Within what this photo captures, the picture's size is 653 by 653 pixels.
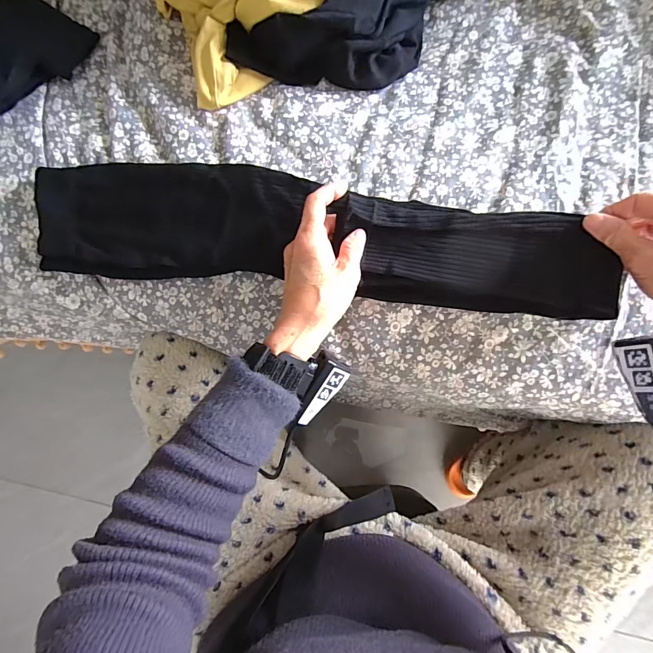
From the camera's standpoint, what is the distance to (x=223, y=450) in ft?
0.918

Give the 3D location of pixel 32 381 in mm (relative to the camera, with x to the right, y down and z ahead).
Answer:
(-910, 170, 1165)

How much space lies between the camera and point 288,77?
0.424 metres

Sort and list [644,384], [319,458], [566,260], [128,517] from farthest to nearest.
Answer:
[319,458] > [566,260] > [644,384] > [128,517]

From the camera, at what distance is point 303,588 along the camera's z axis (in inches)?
14.06

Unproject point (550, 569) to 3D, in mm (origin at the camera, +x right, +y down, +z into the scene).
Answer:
(233, 253, 392)

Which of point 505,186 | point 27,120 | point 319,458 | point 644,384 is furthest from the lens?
point 319,458

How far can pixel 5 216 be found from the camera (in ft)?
1.389

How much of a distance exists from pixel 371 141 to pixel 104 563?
43.6cm

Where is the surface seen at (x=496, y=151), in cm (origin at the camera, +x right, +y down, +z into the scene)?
(18.1, -18.6, 40.1)

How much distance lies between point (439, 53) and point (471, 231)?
9.91 inches

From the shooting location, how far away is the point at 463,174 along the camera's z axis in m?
0.395

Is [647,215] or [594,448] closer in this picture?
[647,215]

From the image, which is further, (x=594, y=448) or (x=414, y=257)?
(x=594, y=448)

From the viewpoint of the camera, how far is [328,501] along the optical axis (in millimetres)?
458

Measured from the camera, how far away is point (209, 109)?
1.373 ft

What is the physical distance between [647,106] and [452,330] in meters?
0.328

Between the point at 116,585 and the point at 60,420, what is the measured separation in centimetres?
98.0

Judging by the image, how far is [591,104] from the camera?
40.5cm

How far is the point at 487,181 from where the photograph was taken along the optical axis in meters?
0.391

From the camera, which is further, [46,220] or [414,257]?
[46,220]

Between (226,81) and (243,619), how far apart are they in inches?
21.32

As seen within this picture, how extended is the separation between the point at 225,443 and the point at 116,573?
0.320ft
